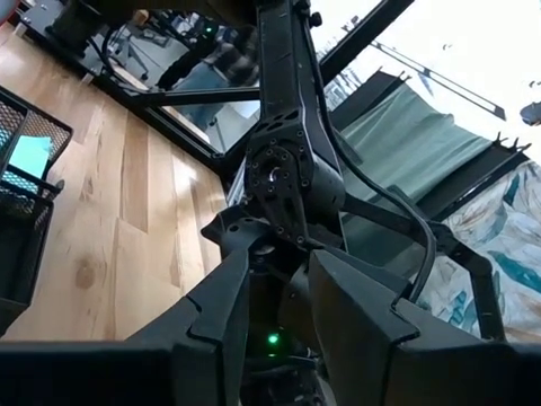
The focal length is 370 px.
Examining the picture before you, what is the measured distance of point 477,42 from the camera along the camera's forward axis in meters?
3.60

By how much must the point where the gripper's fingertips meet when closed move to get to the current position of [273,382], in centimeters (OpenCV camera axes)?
(-0.3, 12.4, 18.0)

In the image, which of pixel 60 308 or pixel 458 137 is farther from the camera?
pixel 458 137

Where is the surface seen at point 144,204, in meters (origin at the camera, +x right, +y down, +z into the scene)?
(-0.163, 0.002, 0.466)

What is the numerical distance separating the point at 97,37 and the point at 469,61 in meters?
4.05

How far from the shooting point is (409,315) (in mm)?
68

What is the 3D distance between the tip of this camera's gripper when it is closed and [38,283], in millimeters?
248

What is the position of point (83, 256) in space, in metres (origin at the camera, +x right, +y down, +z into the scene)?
(-0.172, 0.049, 0.326)

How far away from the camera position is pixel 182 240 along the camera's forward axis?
47.9cm

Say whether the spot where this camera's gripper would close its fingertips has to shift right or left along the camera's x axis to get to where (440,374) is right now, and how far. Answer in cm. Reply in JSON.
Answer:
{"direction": "right", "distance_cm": 1.7}

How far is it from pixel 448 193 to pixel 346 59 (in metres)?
1.86

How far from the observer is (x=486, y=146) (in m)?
2.25

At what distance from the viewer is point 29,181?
0.27 m

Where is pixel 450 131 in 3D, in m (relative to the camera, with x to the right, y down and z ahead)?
(1.242, -0.496, 2.588)

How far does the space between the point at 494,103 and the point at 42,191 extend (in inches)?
174.57

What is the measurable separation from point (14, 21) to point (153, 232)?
15.57 inches

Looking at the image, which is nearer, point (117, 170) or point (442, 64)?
point (117, 170)

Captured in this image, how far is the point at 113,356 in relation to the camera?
3.4 centimetres

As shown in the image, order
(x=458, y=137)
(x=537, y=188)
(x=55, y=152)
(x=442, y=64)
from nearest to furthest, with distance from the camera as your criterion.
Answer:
(x=55, y=152) → (x=537, y=188) → (x=458, y=137) → (x=442, y=64)

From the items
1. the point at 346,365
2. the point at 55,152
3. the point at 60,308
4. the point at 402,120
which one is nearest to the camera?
the point at 346,365

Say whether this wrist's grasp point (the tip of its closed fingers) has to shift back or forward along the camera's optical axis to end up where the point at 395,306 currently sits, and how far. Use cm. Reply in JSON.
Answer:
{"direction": "back", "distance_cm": 3.8}

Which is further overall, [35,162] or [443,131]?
[443,131]

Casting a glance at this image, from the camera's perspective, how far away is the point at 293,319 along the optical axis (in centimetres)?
25.6

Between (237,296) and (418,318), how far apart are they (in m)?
0.03

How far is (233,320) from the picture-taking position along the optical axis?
6.8 cm

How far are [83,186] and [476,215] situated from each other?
7.102 ft

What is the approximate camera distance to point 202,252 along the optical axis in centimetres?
49.8
